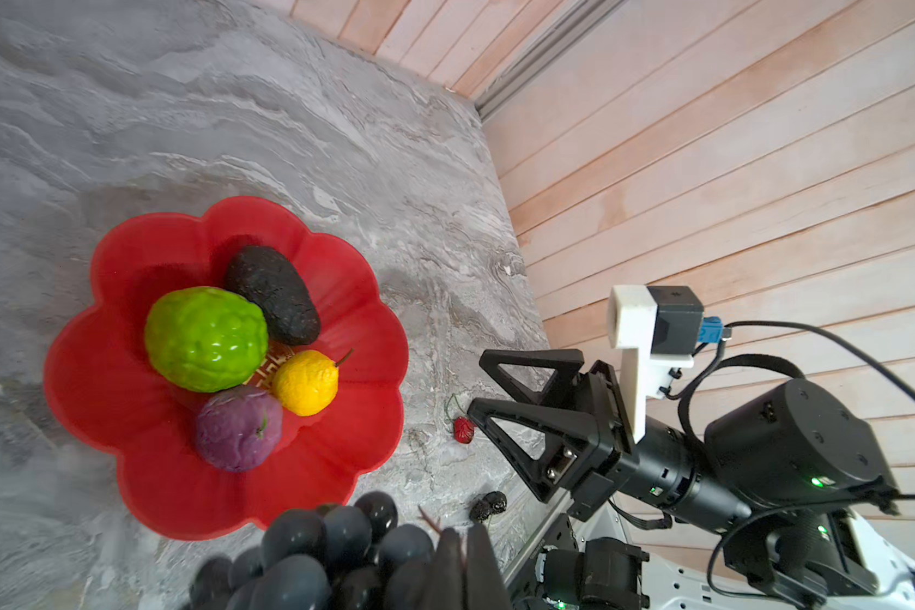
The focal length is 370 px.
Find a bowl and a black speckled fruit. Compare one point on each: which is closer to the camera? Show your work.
Bowl: pixel (115, 403), depth: about 23.3 cm
Black speckled fruit: pixel (264, 278), depth: about 29.2 cm
Comparison: 23.3 < 29.2
Answer: bowl
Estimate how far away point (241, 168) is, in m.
0.36
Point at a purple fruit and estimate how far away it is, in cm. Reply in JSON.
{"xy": [242, 416], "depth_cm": 26.0}
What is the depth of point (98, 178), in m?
0.28
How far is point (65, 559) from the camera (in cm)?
22.2
